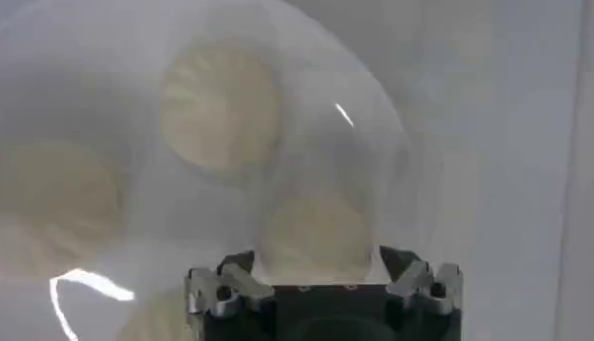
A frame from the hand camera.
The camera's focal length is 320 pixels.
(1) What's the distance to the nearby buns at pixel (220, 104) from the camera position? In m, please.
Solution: 0.223 meters
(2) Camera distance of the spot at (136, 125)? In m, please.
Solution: 0.209 meters
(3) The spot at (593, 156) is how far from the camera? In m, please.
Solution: 0.310 meters
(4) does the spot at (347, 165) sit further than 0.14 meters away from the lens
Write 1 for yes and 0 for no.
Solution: 1
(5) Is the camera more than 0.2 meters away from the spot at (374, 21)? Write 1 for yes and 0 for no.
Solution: 1
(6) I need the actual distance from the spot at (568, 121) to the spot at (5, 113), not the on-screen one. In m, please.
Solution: 0.453 meters
